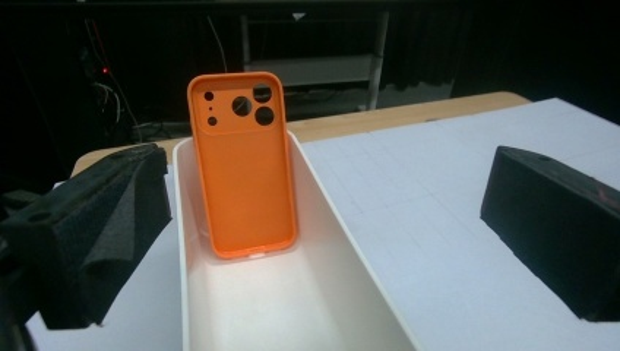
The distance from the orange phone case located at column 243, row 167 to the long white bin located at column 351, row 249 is 0.132 metres.
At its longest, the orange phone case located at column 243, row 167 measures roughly 0.158 metres.
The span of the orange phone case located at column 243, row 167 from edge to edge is 0.076 metres.
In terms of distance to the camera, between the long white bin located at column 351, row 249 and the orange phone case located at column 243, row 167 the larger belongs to the orange phone case.
